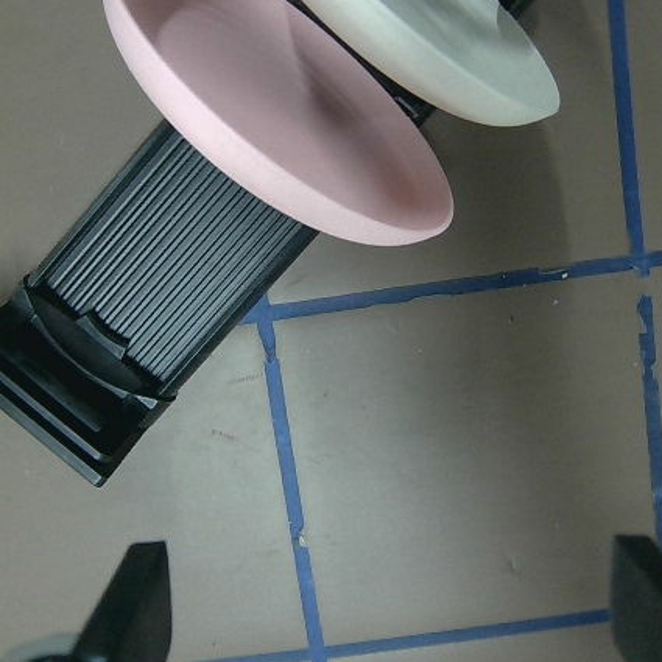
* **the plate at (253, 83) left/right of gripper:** left
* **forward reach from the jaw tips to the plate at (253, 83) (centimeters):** 22.0
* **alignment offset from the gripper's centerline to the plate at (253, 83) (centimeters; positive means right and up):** [-5.2, 14.1]
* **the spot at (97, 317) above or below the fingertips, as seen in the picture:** above
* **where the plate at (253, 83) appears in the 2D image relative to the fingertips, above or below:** above
